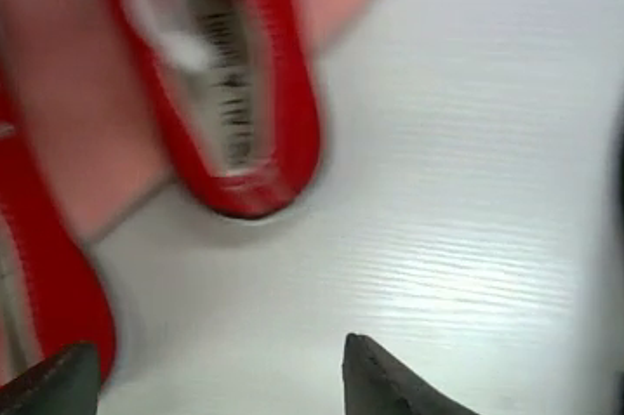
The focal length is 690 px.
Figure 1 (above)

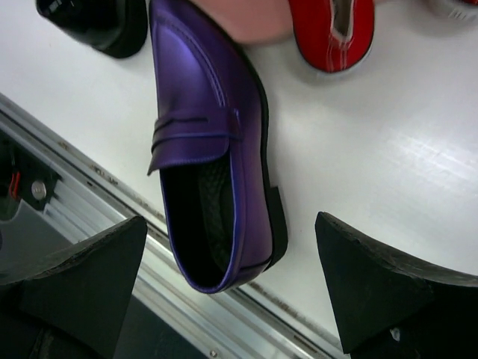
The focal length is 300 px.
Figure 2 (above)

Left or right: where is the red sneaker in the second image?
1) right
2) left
1
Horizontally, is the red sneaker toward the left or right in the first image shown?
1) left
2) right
1
